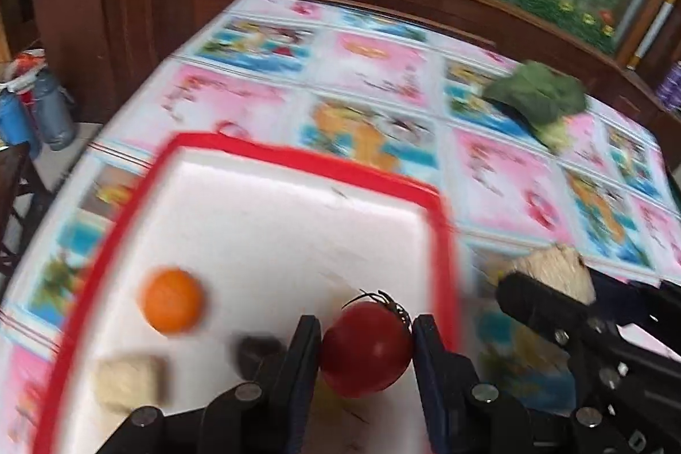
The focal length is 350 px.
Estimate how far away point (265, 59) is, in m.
0.340
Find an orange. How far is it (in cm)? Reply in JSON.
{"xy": [173, 301], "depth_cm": 15.3}
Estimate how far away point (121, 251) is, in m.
0.177
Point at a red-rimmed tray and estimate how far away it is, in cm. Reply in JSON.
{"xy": [439, 206], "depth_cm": 23.1}
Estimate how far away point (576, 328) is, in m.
0.105
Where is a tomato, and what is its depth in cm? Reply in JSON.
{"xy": [365, 348], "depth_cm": 10.7}
